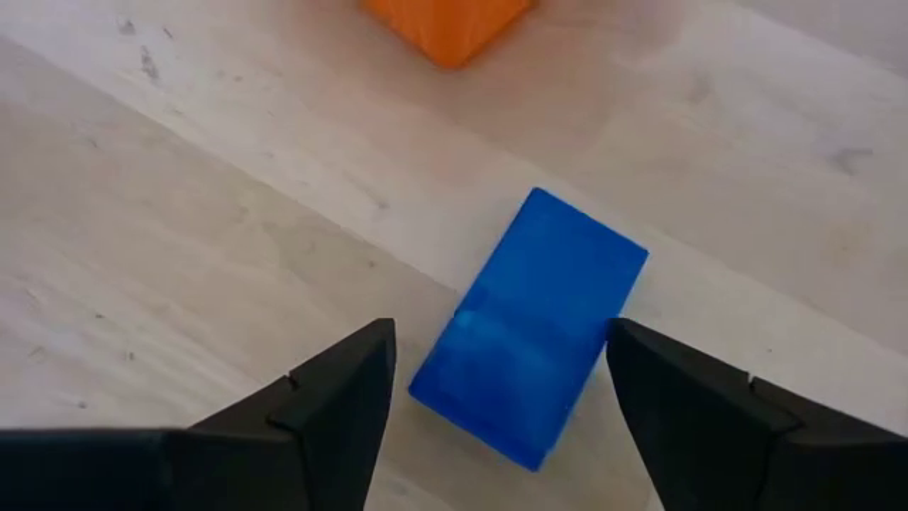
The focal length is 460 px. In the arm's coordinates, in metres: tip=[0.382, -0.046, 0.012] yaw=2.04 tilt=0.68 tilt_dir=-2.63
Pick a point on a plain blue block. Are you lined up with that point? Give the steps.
Plain blue block: pixel (539, 325)
Spot straight below the gripper: (500, 336)
Gap right in the image ~ 0.009 m
Gap up in the image ~ 0.003 m
Image right, in the arm's axes = (cos(yaw), sin(yaw)) = (cos(2.04), sin(2.04)) = (-0.452, 0.892)
Image up, in the arm's axes = (-sin(yaw), cos(yaw)) = (-0.892, -0.452)
Move = gap right * image right + gap up * image up = 0.009 * (-0.452, 0.892) + 0.003 * (-0.892, -0.452) = (-0.007, 0.007) m
Target = tip + move = (0.382, -0.046) + (-0.007, 0.007) = (0.375, -0.039) m
Distance to move = sqrt((-0.007)**2 + 0.007**2) = 0.010 m
Lined up (within 0.02 m)? 0.010 < 0.02, so yes
